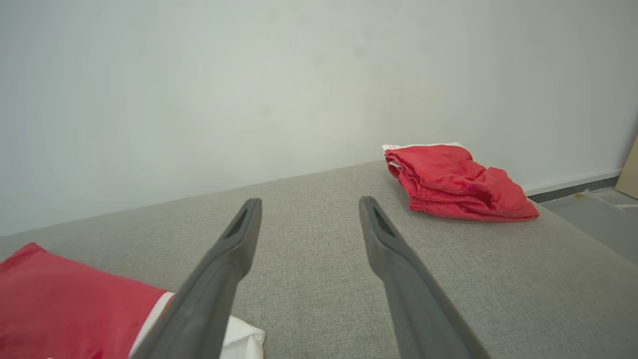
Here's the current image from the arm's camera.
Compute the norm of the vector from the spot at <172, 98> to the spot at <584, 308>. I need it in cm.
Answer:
71.8 centimeters.
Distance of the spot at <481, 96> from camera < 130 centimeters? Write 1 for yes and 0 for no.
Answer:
1
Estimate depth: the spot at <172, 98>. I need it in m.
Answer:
0.550 meters.
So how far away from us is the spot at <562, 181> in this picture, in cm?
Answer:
77.0 centimeters.
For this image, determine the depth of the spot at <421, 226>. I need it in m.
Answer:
0.288 meters.
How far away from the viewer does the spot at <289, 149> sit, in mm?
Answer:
631 millimeters.
